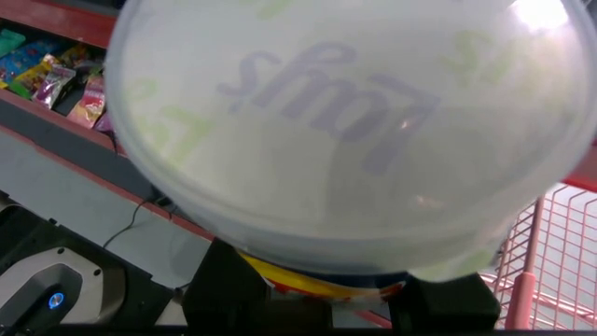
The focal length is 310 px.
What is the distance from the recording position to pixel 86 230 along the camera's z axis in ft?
4.011

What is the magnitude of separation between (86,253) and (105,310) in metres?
0.077

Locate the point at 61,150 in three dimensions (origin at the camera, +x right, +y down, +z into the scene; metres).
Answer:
(-1.036, -0.076, 1.354)

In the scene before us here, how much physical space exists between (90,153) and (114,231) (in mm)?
374

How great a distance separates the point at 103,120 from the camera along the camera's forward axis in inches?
34.12

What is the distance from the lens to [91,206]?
126.2 cm

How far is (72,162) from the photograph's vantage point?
1.322m

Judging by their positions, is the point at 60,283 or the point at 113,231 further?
the point at 113,231

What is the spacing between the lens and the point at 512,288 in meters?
0.358

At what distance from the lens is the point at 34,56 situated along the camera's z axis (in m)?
1.002

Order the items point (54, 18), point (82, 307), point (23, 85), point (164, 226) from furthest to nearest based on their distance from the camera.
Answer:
point (164, 226) → point (23, 85) → point (54, 18) → point (82, 307)

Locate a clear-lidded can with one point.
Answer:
(345, 121)

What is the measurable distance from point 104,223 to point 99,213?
0.056 meters

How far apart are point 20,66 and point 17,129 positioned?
2.106ft

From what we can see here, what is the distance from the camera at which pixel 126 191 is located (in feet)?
4.029

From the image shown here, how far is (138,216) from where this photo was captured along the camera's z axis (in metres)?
1.256

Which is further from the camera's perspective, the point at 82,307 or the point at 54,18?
the point at 54,18

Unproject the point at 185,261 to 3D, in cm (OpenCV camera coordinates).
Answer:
(-41.0, 35.2, 114.4)
